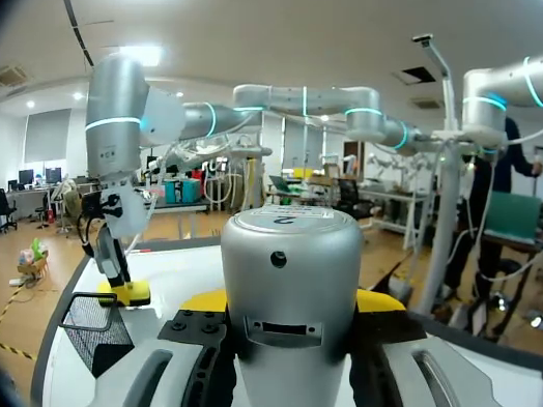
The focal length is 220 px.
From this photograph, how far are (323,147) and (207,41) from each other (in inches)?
150.77

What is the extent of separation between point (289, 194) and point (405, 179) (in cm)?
189.9

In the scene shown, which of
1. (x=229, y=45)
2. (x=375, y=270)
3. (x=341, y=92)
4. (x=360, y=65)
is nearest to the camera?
(x=341, y=92)

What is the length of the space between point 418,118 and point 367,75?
2214 mm

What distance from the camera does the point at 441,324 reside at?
0.272m

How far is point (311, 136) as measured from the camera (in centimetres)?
511.0

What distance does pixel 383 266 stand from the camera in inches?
84.39

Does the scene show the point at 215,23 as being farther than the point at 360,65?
No

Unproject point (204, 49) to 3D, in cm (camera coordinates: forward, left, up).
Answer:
(236.8, 98.6, 208.7)

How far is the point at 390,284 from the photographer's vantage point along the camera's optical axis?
1.128 m

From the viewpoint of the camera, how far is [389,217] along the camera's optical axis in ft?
11.349

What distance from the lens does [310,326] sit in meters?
0.067

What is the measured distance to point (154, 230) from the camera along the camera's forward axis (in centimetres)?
311.3

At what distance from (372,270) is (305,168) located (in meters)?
3.206

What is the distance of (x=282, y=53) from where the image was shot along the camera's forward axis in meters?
2.502

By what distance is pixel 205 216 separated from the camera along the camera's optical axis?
4.242 meters

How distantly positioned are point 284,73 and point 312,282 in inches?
149.33

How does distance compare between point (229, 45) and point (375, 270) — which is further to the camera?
point (229, 45)

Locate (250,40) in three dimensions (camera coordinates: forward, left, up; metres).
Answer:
(2.206, 0.332, 2.035)

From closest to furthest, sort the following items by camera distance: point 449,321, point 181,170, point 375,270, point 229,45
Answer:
point 449,321, point 181,170, point 375,270, point 229,45

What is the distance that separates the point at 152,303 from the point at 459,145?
3.704 ft

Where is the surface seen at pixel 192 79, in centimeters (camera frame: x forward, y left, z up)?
(333.6, 149.9, 221.4)

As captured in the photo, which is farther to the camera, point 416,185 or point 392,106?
point 392,106
